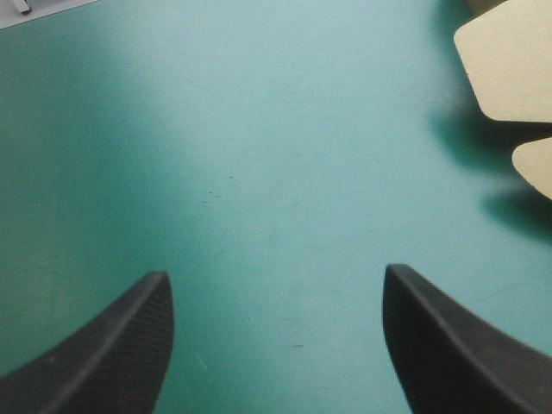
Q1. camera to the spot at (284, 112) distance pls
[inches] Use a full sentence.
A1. The distance from the camera to the spot at (284, 112) is 21.4 inches.

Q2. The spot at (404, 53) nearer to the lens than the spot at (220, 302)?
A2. no

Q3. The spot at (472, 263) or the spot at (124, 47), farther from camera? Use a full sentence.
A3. Seen from the camera, of the spot at (472, 263) and the spot at (124, 47) the further one is the spot at (124, 47).

